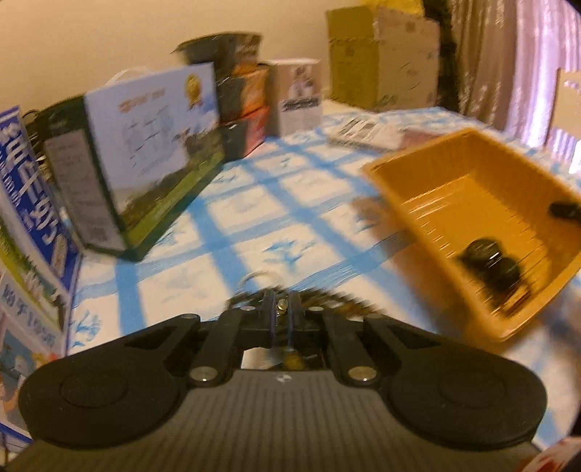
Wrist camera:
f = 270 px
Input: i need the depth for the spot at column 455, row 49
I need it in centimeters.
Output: 129.4 centimetres.
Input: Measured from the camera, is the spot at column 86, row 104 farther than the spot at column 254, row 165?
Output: No.
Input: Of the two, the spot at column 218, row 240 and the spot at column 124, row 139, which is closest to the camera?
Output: The spot at column 124, row 139.
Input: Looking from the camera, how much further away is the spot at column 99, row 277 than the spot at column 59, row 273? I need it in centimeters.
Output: 4.2 centimetres.
